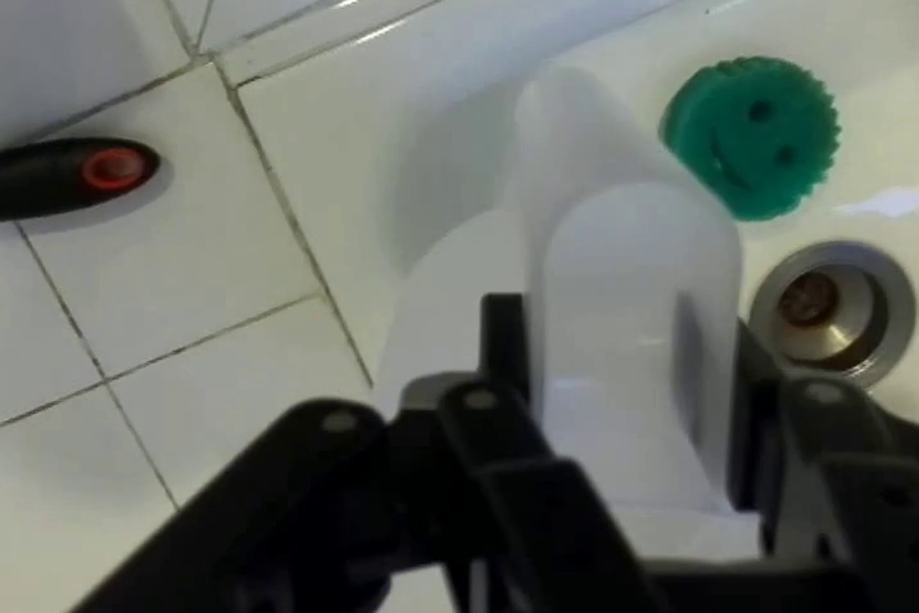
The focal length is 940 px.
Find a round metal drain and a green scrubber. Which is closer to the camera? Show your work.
Round metal drain: at (833, 310), depth ≈ 66.7 cm
Green scrubber: at (747, 127), depth ≈ 56.6 cm
Compare the depths: 56.6 < 66.7
Closer: green scrubber
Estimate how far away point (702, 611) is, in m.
0.09
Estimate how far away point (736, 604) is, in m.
0.09
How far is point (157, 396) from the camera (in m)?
0.44
